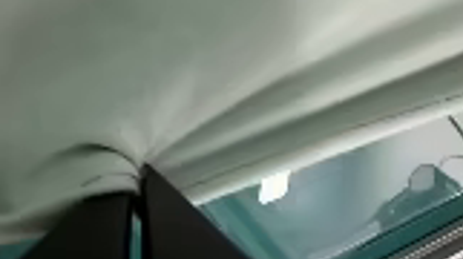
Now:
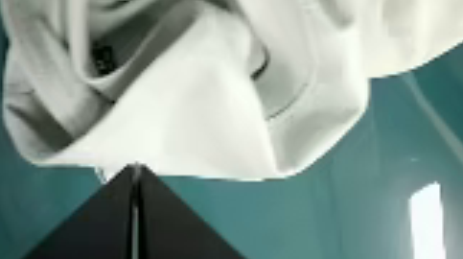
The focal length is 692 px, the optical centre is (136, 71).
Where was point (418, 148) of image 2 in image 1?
out of view
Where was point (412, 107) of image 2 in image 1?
out of view
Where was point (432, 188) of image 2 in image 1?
out of view
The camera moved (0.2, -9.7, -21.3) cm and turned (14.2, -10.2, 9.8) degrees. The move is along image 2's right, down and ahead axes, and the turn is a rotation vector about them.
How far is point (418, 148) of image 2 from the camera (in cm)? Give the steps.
In image 1: out of view, so can't triangulate
Depth by eye ~ 45.5 cm
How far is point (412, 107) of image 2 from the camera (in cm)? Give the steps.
In image 1: out of view, so can't triangulate
Depth by eye ~ 44.2 cm
